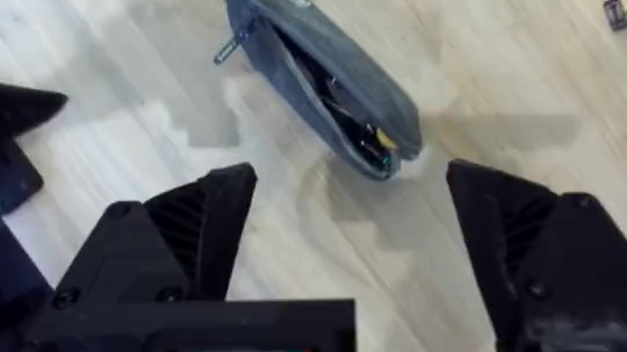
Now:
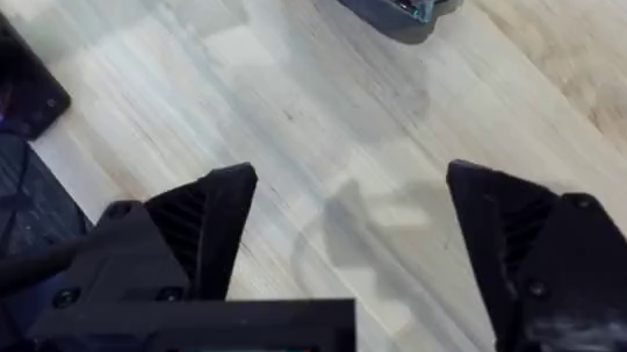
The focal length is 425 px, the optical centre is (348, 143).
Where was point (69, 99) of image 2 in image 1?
[41, 180]
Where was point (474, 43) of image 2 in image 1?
[433, 186]
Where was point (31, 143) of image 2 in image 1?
[4, 217]
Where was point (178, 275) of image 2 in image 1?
on the gripper
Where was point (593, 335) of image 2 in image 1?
on the gripper
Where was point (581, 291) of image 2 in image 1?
on the gripper
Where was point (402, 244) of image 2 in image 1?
out of view
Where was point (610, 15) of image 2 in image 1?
[564, 179]
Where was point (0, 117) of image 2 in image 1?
out of view
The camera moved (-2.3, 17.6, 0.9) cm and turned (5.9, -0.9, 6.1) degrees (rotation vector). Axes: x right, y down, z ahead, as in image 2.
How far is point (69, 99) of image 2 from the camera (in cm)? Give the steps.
Match in image 1: (41, 180)
Lens distortion: small
Corrected for the turn = (41, 180) rotated by (-5.9, 0.9, -6.1) degrees = (54, 256)
Disparity in y = 256 − 99 = 157 px
Pixels from centre = 256 − 143 = 113 px
Depth = (focal length × move down − pixels from centre × move ahead) / disparity = (425 × 17.6 − 113 × 0.9) / 157 = (7480 − 101.7) / 157 = 7378.3 / 157 = 47.0 cm
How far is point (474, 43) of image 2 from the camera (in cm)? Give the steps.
Match in image 1: (433, 186)
Lens distortion: small
Corrected for the turn = (433, 186) rotated by (-5.9, 0.9, -6.1) degrees = (448, 221)
Disparity in y = 221 − 43 = 178 px
Pixels from centre = 221 − 143 = 78 px
Depth = (focal length × move down − pixels from centre × move ahead) / disparity = (425 × 17.6 − 78 × 0.9) / 178 = (7480 − 70.2) / 178 = 7409.8 / 178 = 41.6 cm
